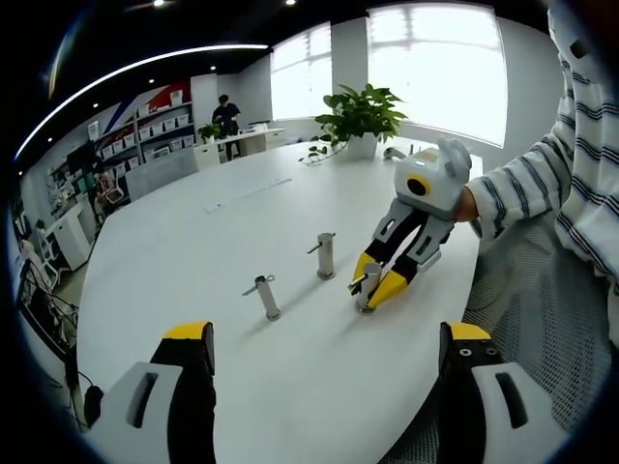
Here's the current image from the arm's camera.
point <426, 340> depth estimate (cm): 19.2
distance from camera to point <217, 328> (cm): 21.2
the potted plant near <360, 115> camera range (cm): 74.3
point <257, 144> depth (from camera) (cm): 313.8
depth at the pins near <266, 298> (cm): 20.8
measured depth of point <339, 227> (cm): 39.7
